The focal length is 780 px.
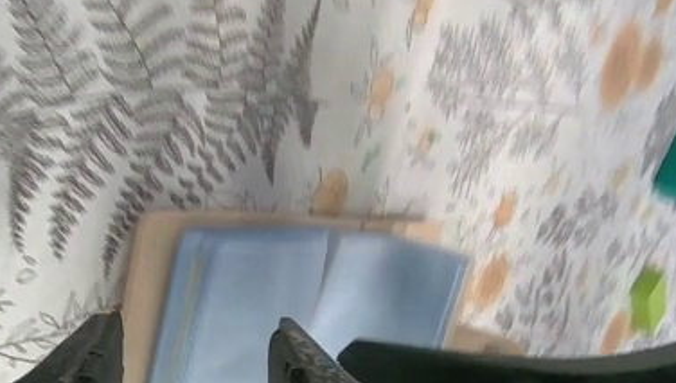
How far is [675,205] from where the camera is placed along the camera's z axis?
1.986 ft

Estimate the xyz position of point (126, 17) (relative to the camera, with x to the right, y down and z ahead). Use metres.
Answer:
(-0.055, -0.045, 0.195)

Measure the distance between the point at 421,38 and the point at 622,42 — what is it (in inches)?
7.45

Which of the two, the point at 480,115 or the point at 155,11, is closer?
the point at 155,11

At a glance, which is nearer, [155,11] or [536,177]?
[155,11]

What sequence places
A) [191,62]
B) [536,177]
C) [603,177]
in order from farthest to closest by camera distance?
1. [603,177]
2. [536,177]
3. [191,62]

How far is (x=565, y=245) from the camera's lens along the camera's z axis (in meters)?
0.47

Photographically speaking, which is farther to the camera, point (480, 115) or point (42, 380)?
point (480, 115)

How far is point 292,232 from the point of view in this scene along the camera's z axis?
0.26 meters

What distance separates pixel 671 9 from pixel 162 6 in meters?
0.37

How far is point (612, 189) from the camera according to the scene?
0.50 meters

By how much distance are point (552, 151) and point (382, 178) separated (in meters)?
0.15

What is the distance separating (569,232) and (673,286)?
248 millimetres

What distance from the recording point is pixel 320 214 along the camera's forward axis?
281 millimetres

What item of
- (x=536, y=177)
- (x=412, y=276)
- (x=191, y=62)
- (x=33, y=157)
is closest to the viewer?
(x=33, y=157)

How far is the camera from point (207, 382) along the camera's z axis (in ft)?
0.79

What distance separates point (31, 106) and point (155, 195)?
49mm

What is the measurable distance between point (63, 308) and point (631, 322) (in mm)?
501

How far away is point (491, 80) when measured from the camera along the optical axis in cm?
34.8

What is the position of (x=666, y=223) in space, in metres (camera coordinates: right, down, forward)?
(0.229, 0.025, 0.597)

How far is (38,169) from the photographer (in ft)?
0.61

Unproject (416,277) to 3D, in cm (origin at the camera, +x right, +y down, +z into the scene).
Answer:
(2.9, 3.4, 31.1)

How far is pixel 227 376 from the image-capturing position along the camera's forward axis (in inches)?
9.75
